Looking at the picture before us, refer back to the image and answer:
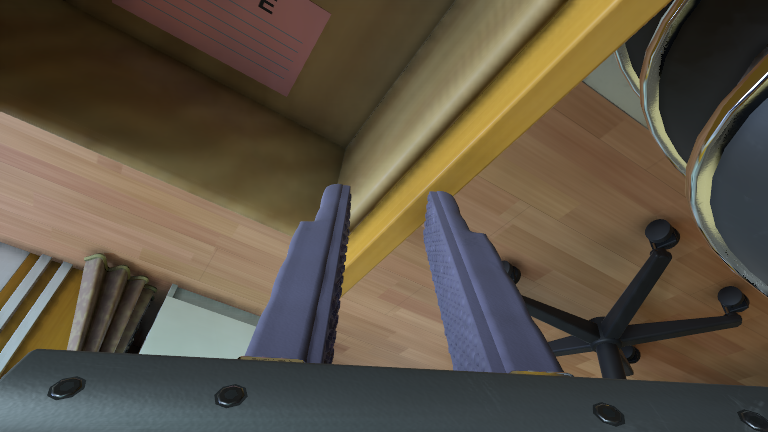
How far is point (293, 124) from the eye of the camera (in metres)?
0.363

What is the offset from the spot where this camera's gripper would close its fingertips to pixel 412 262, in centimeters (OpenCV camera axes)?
(7.0, 11.8, 93.5)

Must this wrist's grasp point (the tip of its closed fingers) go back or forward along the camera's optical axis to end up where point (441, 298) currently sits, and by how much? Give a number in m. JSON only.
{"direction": "back", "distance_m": 0.052}

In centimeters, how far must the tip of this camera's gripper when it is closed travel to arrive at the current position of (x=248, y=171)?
14.4

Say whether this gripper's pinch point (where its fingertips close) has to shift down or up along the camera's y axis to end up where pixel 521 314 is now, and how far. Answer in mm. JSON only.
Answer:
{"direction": "down", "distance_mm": 27}

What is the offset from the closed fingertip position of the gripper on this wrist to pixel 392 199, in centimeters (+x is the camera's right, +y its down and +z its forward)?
(0.3, -0.8, 5.7)

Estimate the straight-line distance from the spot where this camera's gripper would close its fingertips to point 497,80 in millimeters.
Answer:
79

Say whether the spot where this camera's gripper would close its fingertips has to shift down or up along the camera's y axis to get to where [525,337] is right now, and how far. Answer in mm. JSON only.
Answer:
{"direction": "down", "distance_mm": 30}

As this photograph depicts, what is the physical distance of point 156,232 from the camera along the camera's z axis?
1.150 meters

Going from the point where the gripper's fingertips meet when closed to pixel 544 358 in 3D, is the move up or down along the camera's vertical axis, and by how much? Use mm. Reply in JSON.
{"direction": "down", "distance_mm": 33}

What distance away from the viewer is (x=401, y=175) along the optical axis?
261mm

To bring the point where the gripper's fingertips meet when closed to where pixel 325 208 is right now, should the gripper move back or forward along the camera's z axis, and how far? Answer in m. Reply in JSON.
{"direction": "back", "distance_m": 0.035}

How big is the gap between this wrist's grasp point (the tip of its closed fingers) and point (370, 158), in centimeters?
10.2

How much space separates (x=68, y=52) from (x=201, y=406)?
0.310 m

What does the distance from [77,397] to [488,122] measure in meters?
0.176

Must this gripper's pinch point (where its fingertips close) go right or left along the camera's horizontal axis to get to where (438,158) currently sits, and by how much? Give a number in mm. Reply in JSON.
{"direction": "right", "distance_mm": 26}

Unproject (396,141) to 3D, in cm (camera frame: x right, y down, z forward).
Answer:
(0.7, -4.4, 26.9)

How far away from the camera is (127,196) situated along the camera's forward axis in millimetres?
1056

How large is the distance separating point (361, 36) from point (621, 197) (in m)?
0.786

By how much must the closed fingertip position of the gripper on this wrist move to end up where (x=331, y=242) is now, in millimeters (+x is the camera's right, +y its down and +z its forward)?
(-19, 10, -61)
